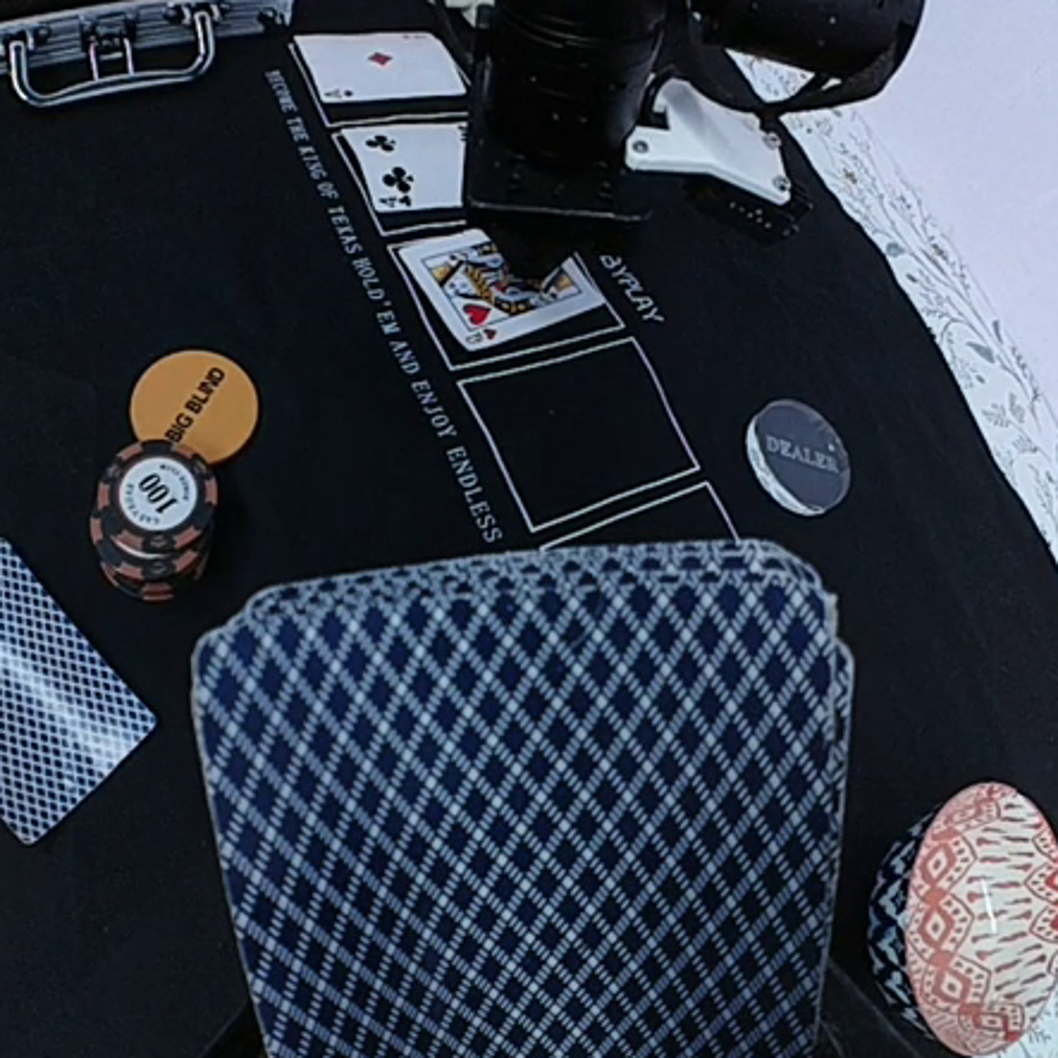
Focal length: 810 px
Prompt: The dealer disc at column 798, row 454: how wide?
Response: 6.2 cm

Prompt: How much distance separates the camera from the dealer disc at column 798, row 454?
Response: 39.0 cm

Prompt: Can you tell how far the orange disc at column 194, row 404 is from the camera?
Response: 27.8 cm

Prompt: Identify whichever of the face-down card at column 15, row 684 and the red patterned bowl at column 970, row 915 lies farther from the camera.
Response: the red patterned bowl

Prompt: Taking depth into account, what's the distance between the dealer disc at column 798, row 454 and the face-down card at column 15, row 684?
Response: 35.2 cm

